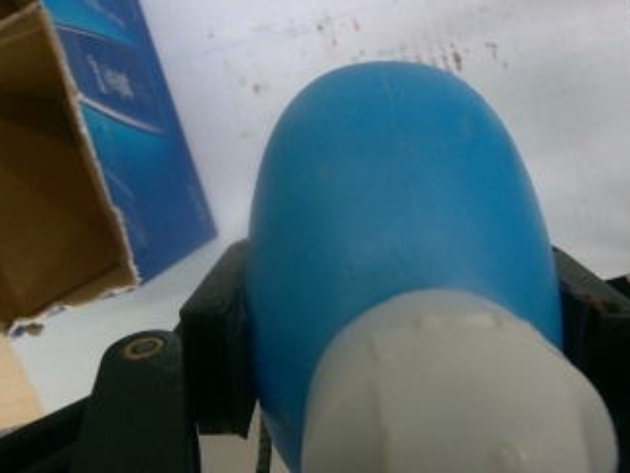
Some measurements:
Operator: Measure pixel [567, 103] to pixel [180, 231], straight line. (Unit: cm)
Robot: 38 centimeters
Operator: How far back is pixel [111, 133] relative to pixel [130, 375], as seen by the camera (cm)?
Robot: 20 centimeters
Operator: Quick one: depth of pixel [164, 79] (cm)?
Robot: 39 centimeters
Operator: Need depth of pixel [245, 369] from the camera. (Unit: cm)
Robot: 8 centimeters
Operator: Pick the nearer of pixel [231, 79] and pixel [180, 231].
Robot: Pixel [180, 231]
Operator: Distance of pixel [567, 103] from the lens (cm)?
Robot: 41 centimeters
